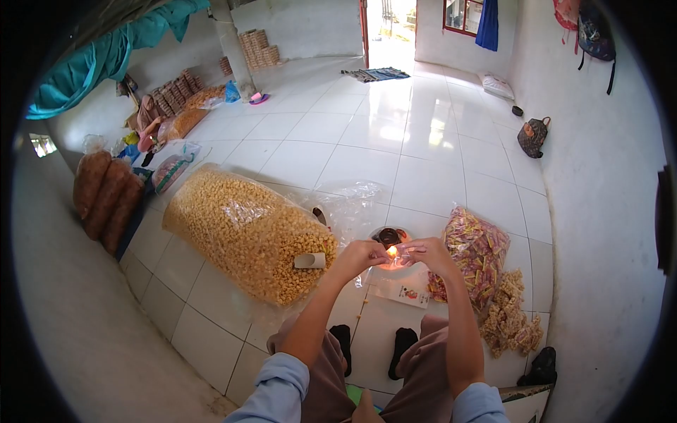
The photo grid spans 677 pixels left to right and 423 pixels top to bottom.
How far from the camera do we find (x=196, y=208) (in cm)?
74.9

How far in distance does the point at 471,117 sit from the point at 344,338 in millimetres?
1965

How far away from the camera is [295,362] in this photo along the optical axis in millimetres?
285

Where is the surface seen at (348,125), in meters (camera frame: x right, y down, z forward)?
(0.046, -0.675, 1.453)

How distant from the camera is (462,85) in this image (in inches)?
73.67

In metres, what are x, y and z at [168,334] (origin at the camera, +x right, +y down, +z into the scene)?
(-0.881, 0.583, 0.714)

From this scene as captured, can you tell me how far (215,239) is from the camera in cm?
73.9

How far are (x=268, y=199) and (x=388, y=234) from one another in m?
0.503

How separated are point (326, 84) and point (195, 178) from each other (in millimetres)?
1681

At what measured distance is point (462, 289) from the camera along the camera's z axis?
0.326m

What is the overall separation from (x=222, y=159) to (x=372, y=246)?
1.401m

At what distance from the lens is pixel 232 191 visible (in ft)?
2.642

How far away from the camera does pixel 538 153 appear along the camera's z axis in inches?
43.31

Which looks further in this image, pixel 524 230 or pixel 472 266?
pixel 524 230

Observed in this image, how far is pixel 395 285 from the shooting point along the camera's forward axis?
0.775 m

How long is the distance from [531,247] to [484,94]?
1.885 m

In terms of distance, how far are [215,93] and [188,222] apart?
8.656 feet

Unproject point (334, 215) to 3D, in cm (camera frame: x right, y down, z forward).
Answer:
(-3.0, -1.8, 91.8)

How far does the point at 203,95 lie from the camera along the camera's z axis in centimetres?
225.6
